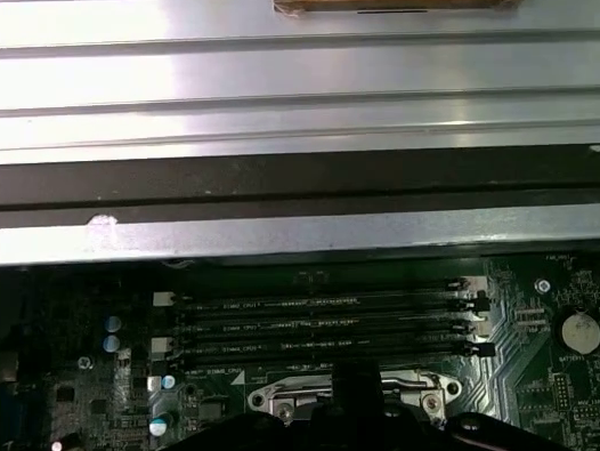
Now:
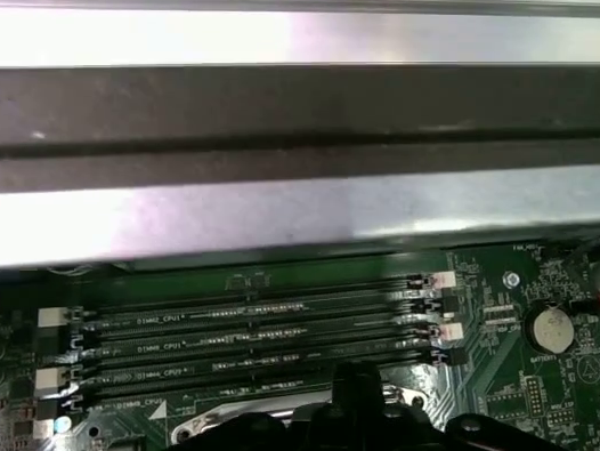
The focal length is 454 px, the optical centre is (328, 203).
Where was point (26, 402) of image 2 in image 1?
[142, 363]
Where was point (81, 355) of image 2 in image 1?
[181, 330]
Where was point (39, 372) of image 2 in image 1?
[153, 340]
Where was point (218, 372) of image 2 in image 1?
[285, 351]
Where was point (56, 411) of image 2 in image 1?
[165, 371]
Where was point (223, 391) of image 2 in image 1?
[289, 366]
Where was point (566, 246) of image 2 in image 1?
[595, 257]
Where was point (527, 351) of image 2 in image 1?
[556, 350]
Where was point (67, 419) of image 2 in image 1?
[172, 378]
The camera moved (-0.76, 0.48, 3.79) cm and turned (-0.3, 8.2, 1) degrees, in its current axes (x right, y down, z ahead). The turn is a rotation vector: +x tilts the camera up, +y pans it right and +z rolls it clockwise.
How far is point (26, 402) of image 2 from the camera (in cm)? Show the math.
Same point in image 1: (142, 363)
Lens distortion: small
Corrected for the turn = (142, 363) rotated by (0.3, -8.2, -1) degrees = (64, 376)
Shift in x = 64 - 26 = 38 px
Pixels from centre = 64 - 328 = -264 px
Depth = (focal length × move right - pixels from centre × move ahead) / shift = (454 × (-0.76) - (-264) × 3.79) / 38 = (-345.04 - (-1000.56)) / 38 = 655.52 / 38 = 17.3 cm
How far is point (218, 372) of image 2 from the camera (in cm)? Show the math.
Same point in image 1: (285, 351)
Lens distortion: small
Corrected for the turn = (285, 351) rotated by (0.3, -8.2, -1) degrees = (221, 353)
Shift in y = 353 - 372 = -19 px
Pixels from centre = 353 - 203 = 150 px
Depth = (focal length × move down - pixels from centre × move ahead) / shift = (454 × 0.48 - 150 × 3.79) / (-19) = (217.92 - 568.5) / (-19) = -350.58 / (-19) = 18.5 cm
